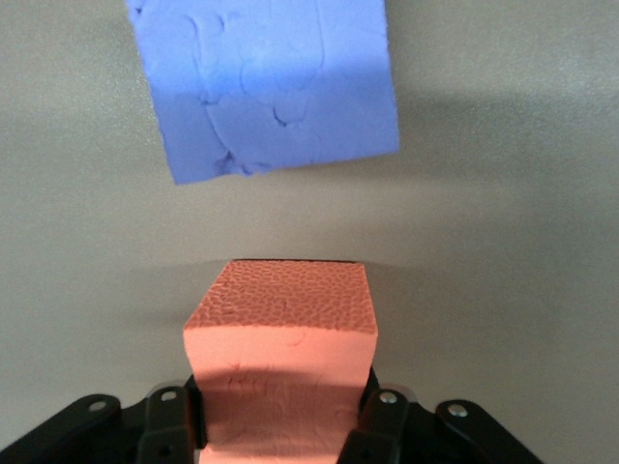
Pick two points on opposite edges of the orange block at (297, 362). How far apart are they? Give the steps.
Actual span: about 5.4 cm
Endpoints: (190, 362), (370, 362)
Span in pixels = 370 - 190 = 180 px
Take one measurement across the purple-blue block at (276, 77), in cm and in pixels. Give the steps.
Actual span: about 5.8 cm
Endpoints: (151, 92), (389, 64)
Span in pixels = sqrt((389 - 151)^2 + (92 - 64)^2) = 240 px
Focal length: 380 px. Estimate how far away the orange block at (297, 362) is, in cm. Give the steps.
Distance from the camera = focal length * actual span / span in pixels = 380 * 5.4 / 180 = 11.4 cm
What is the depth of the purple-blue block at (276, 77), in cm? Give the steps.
Distance from the camera = focal length * actual span / span in pixels = 380 * 5.8 / 240 = 9.2 cm
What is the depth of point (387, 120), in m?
0.094
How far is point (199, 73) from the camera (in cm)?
9.0
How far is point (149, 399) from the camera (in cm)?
11.3
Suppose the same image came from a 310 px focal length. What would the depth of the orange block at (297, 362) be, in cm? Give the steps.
Distance from the camera = focal length * actual span / span in pixels = 310 * 5.4 / 180 = 9.3 cm
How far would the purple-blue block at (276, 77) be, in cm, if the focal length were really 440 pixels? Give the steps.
Distance from the camera = focal length * actual span / span in pixels = 440 * 5.8 / 240 = 10.6 cm
